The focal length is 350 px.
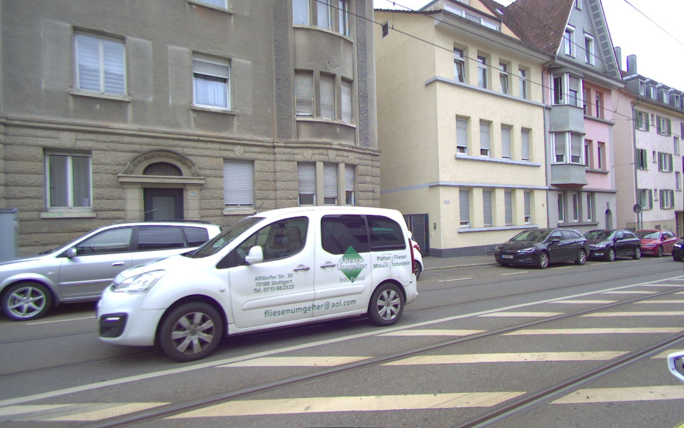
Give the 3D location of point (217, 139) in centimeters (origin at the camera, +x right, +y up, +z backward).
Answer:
(-413, 241, -1140)

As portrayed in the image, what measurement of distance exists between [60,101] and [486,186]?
55.5 ft

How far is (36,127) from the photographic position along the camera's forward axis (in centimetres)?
910

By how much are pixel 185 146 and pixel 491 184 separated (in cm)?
1403

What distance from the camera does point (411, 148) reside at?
17.2m

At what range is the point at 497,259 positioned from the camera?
44.7ft

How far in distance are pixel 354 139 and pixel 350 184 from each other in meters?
1.71

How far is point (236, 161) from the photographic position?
1193 cm

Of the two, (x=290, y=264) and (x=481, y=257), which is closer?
(x=290, y=264)

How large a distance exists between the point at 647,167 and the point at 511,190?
17618mm

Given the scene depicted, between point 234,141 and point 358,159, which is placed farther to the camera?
point 358,159

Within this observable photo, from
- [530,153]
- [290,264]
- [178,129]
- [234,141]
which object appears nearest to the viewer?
[290,264]

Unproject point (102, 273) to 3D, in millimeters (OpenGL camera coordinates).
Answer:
(-4329, -980, -6282)

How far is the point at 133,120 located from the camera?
10.3 m

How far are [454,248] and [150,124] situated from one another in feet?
42.6

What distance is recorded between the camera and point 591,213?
23.2 m

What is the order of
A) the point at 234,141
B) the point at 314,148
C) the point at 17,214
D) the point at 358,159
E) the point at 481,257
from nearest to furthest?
the point at 17,214
the point at 234,141
the point at 314,148
the point at 358,159
the point at 481,257

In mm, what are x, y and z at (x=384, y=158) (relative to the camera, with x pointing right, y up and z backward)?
(2182, 3061, -19133)

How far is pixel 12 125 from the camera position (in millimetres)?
8883

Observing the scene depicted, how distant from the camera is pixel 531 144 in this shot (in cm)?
1975

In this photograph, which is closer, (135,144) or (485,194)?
(135,144)

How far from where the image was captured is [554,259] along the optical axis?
13471 mm

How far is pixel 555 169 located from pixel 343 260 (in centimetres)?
2020
